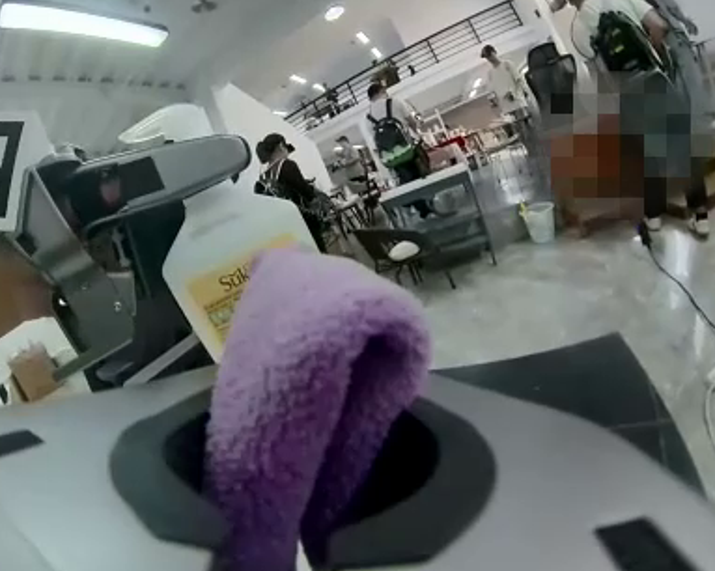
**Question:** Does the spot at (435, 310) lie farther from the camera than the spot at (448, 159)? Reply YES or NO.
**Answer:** NO

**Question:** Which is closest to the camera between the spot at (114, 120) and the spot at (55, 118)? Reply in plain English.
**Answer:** Pretty sure it's the spot at (55, 118).

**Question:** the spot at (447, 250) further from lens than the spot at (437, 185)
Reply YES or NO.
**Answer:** YES

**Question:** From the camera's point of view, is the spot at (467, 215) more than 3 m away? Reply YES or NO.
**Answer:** NO

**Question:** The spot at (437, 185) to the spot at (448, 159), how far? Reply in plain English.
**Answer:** 1.76 m or so.

